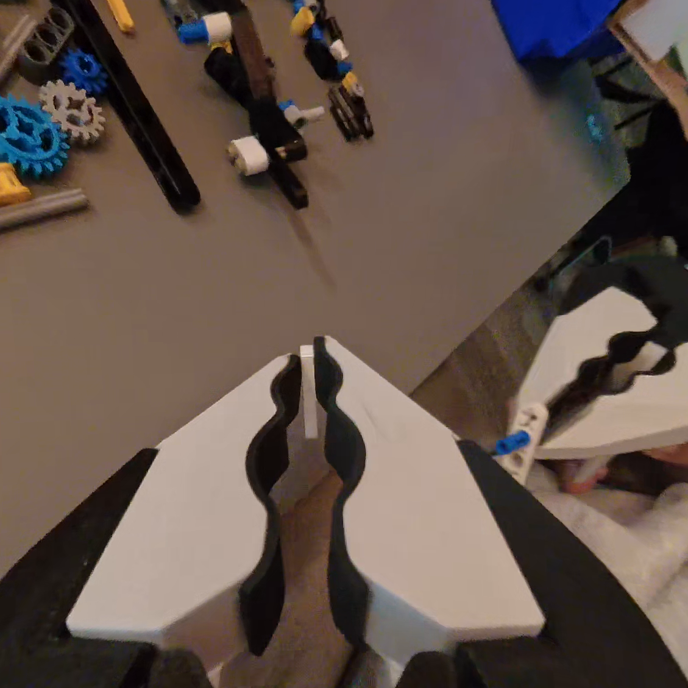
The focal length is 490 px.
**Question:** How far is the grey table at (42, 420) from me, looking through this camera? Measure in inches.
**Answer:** 4.6 in

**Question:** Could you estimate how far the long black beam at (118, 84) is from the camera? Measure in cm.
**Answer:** 15.6 cm

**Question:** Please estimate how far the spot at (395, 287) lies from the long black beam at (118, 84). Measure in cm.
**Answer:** 13.3 cm

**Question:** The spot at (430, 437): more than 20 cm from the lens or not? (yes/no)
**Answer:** No

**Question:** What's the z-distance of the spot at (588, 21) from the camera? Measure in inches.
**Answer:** 15.3 in

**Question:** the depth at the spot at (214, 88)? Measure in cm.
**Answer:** 19.5 cm

